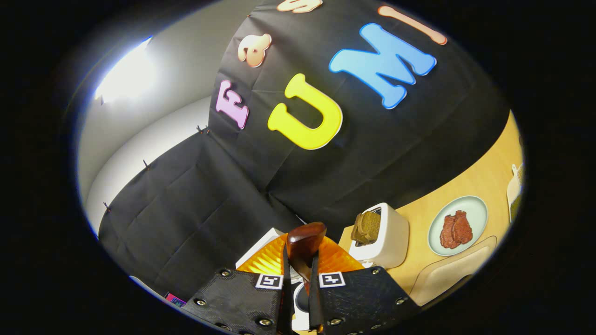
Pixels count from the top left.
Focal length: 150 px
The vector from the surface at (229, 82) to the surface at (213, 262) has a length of 1.294 metres.
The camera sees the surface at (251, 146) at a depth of 0.806 metres.
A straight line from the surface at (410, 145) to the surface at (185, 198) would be 1.313 metres long.
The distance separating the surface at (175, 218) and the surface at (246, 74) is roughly 1.117 metres.
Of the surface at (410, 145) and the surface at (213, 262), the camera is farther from the surface at (213, 262).
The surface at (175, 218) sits 0.727 metres from the camera.
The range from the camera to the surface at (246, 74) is 0.588 metres.
